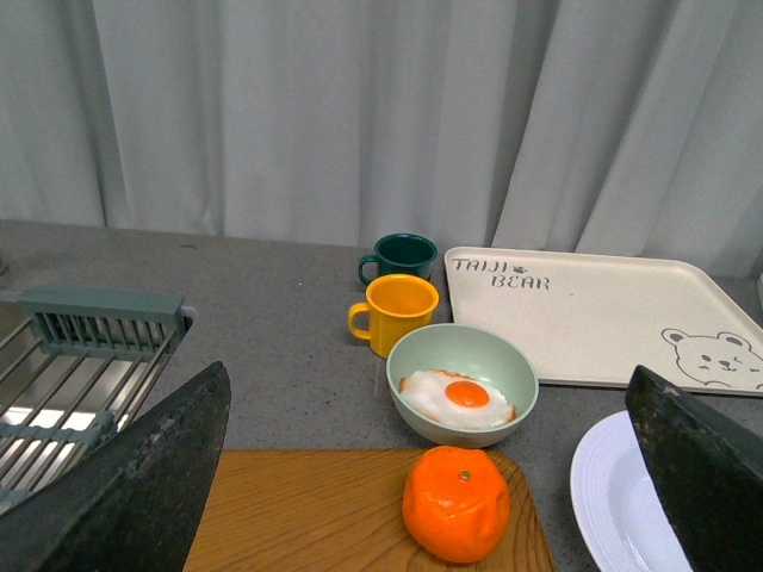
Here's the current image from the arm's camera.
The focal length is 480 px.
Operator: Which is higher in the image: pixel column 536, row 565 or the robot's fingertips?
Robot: the robot's fingertips
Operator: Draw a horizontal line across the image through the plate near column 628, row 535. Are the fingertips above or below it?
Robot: above
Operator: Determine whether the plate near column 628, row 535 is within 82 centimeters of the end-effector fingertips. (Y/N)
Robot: Y
